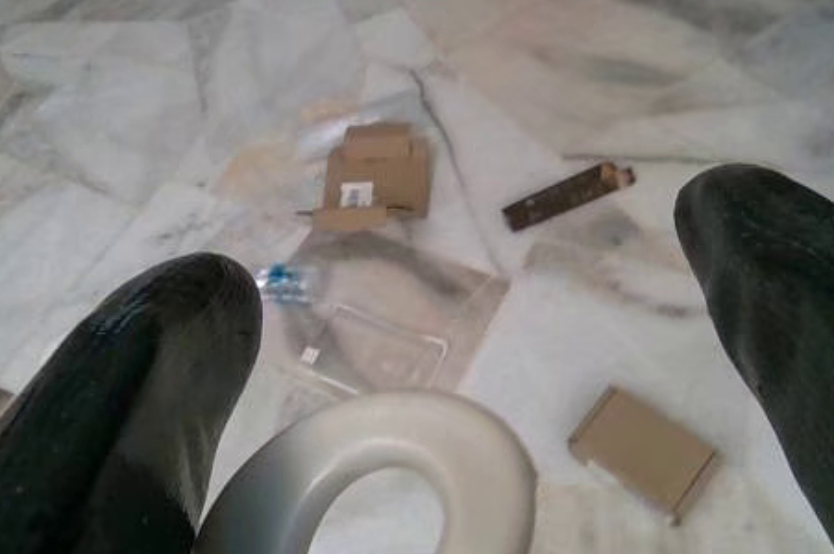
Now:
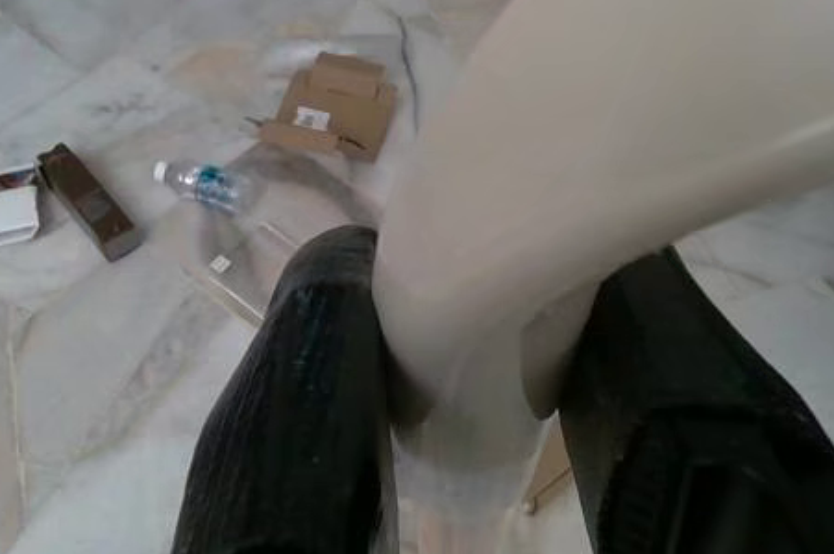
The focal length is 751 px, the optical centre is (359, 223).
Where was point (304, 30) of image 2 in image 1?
[326, 109]
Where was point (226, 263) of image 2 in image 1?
[315, 352]
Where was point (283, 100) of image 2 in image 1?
[326, 182]
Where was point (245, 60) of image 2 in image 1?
[280, 153]
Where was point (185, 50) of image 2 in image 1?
[224, 160]
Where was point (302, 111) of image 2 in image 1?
[346, 187]
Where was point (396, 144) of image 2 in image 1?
[442, 193]
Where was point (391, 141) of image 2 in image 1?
[436, 191]
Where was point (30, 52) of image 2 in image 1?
[87, 202]
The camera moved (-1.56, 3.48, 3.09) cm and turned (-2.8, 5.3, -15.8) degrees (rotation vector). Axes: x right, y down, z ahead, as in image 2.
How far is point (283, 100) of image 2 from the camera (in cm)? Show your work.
Match in image 1: (326, 182)
Lens distortion: small
With the camera's turn undone = (326, 182) rotated by (2.8, -5.3, 15.8) degrees = (274, 128)
Parallax in y = 128 - 100 = 28 px
Pixels from centre = 128 - 223 = -95 px
Depth = (focal length * move down - pixels from centre * move ahead) / parallax = (751 * 3.48 - (-95) * 3.09) / 28 = (2613.48 - (-293.55)) / 28 = 2907.03 / 28 = 103.8 cm
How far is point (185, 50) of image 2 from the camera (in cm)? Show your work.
Match in image 1: (224, 160)
Lens distortion: small
With the camera's turn undone = (224, 160) rotated by (2.8, -5.3, 15.8) degrees = (179, 77)
Parallax in y = 77 - 50 = 27 px
Pixels from centre = 77 - 223 = -146 px
Depth = (focal length * move down - pixels from centre * move ahead) / parallax = (751 * 3.48 - (-146) * 3.09) / 27 = (2613.48 - (-451.14)) / 27 = 3064.62 / 27 = 113.5 cm
